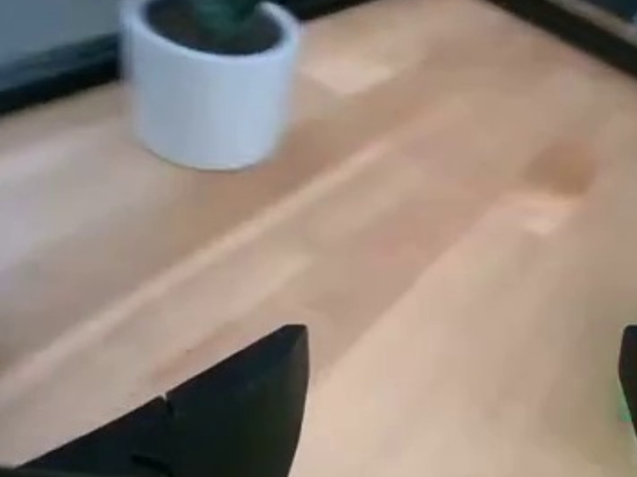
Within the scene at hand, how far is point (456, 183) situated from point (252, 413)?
0.349m

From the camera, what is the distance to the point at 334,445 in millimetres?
249

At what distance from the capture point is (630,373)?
0.094m

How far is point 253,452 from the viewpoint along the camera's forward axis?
0.266 ft

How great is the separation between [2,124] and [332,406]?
0.822ft

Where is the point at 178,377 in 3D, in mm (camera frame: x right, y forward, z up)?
(-59, 259, -60)

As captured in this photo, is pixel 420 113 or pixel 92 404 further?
pixel 420 113

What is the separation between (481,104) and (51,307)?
0.374 meters

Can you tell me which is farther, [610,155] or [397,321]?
[610,155]

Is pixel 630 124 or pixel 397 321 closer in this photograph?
pixel 397 321

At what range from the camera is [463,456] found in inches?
10.02

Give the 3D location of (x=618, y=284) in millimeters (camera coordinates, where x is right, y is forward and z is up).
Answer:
(197, 360, -30)

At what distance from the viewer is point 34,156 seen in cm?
34.1

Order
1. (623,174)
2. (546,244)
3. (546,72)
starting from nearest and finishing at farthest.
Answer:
(546,244)
(623,174)
(546,72)

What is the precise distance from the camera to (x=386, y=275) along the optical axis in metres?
0.327

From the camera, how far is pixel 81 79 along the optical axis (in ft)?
1.278

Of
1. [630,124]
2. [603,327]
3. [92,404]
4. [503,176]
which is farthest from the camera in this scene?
[630,124]

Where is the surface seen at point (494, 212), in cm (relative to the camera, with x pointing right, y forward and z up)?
(12.2, 39.0, 1.8)

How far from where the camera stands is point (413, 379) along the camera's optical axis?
0.917 ft

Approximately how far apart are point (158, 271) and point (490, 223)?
0.696ft

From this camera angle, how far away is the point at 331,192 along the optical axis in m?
0.370

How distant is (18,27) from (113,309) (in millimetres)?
2242

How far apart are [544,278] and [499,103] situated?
216 millimetres
